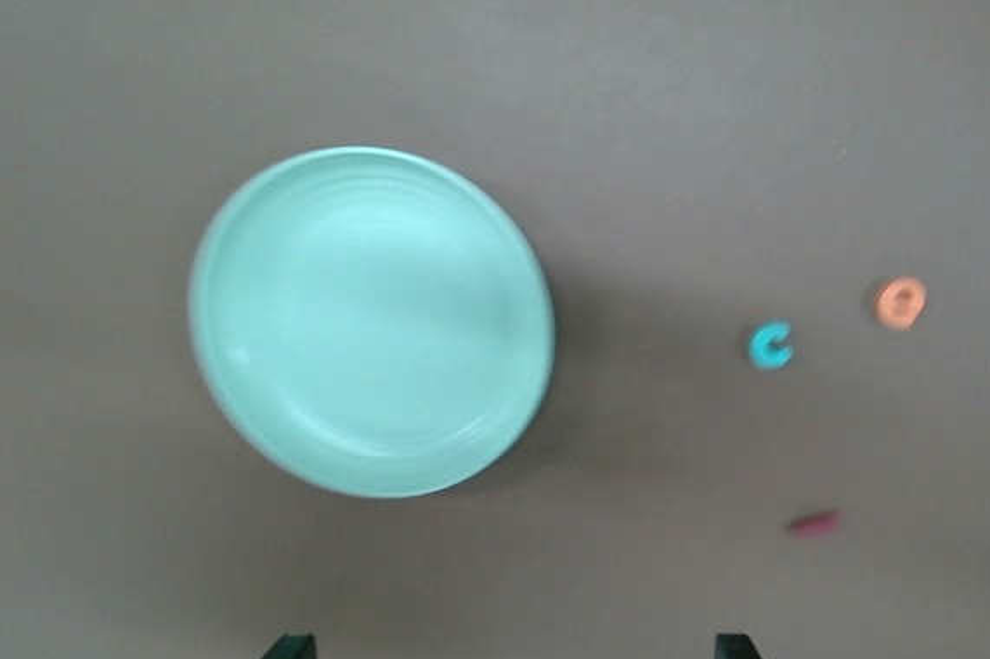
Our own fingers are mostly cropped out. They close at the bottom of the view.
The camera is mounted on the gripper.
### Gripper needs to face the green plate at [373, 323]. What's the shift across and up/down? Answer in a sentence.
In its own frame, the gripper should go toward the green plate by 9.8 centimetres left and 8.3 centimetres up.

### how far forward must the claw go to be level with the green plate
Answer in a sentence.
The fingertips would draw even with the green plate after a forward move of 23.2 centimetres.

